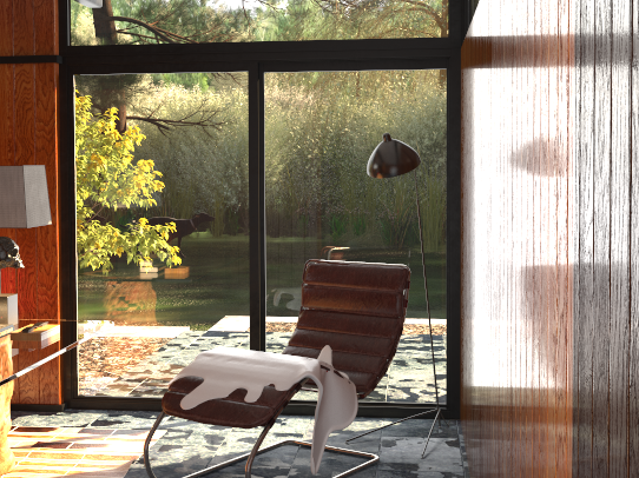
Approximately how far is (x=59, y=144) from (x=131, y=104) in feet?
1.51

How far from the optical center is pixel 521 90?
232 cm

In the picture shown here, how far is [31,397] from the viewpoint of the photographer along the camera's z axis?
5782 millimetres

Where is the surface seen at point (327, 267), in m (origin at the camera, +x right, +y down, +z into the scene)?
(0.04, 0.14, 5.20)

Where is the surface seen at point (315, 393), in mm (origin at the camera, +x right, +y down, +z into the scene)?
(-25, 847, 5758)

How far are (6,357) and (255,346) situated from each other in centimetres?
197

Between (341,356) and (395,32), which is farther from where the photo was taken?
(395,32)

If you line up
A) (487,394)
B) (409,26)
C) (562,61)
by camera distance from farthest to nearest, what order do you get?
(409,26)
(487,394)
(562,61)

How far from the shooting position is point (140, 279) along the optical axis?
5.76 m

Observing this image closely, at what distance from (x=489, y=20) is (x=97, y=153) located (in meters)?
3.00

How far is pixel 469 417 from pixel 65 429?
212cm

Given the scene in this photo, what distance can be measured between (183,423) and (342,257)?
123 centimetres

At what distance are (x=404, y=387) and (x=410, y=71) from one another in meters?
1.71

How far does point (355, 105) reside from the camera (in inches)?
222

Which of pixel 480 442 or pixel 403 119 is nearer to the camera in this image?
pixel 480 442

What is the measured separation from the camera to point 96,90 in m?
5.71

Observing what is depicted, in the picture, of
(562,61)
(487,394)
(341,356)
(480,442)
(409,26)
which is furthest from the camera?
(409,26)

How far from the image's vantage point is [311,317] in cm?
518

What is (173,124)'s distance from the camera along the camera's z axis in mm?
5680

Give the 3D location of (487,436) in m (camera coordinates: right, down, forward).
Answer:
(0.55, 0.64, 3.47)

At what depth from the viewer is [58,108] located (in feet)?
18.7

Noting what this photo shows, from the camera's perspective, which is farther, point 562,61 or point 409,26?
point 409,26

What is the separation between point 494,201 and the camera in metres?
3.13
